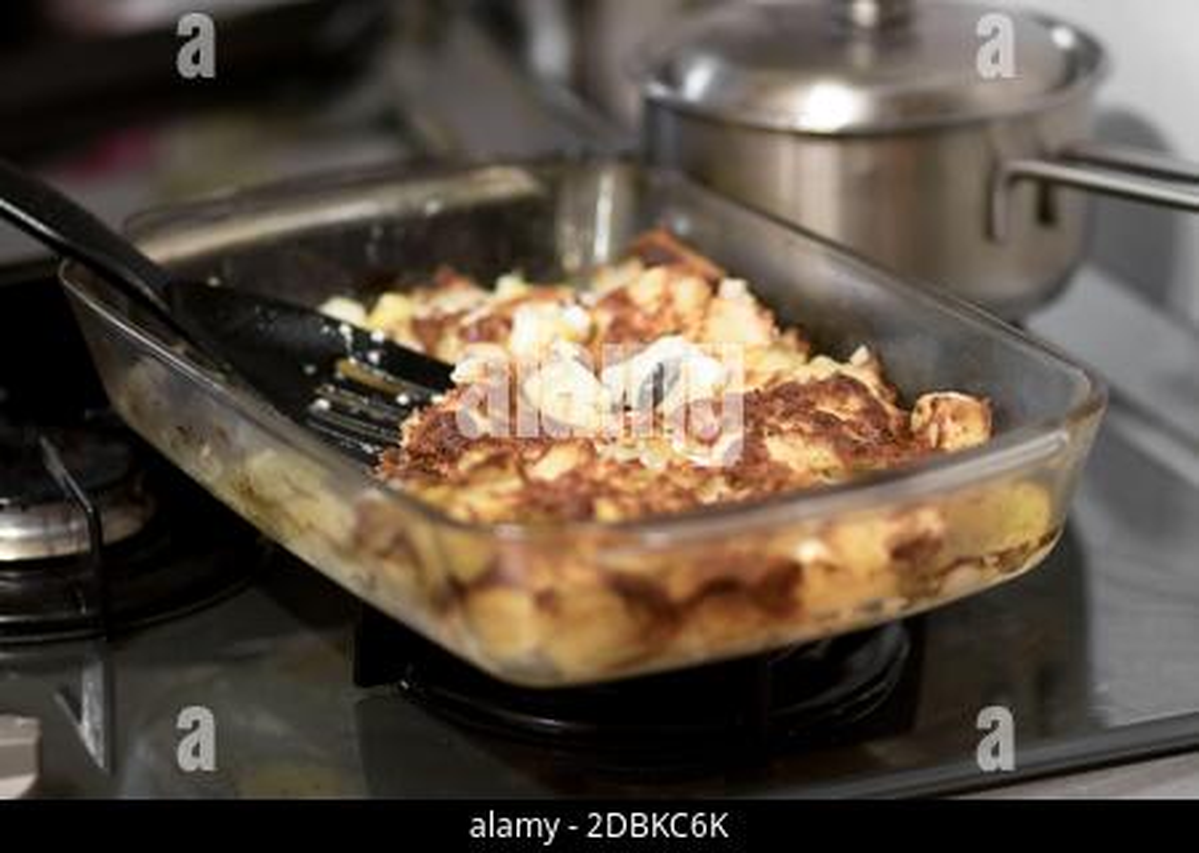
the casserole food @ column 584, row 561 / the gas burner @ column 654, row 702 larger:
The casserole food.
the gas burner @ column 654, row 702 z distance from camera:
1.174 m.
